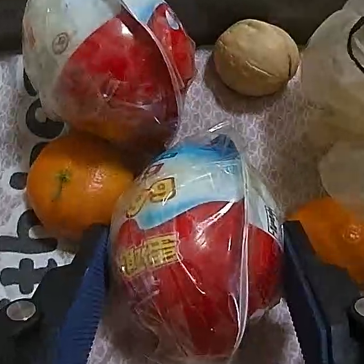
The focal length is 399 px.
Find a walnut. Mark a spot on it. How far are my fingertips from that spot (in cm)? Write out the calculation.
Where the fingertips would meet: pixel (198, 233), depth ≈ 13.1 cm
Walnut: pixel (256, 56), depth ≈ 14.8 cm
Ahead = object depth − fingertip depth = 14.8 − 13.1 = 1.7 cm
Right of the fingertips ≈ 2.2 cm
Down from the fingertips ≈ -6.2 cm
Distance = √(ahead² + right² + down²) = √(1.7² + 2.2² + (-6.2)²) = 6.8 cm
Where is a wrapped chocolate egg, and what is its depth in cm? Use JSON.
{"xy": [196, 256], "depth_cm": 9.0}
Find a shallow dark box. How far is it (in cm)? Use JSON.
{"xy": [237, 2], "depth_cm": 15.7}
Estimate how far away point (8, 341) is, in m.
0.06
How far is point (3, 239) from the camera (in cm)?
12.8
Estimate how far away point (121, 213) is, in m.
0.10
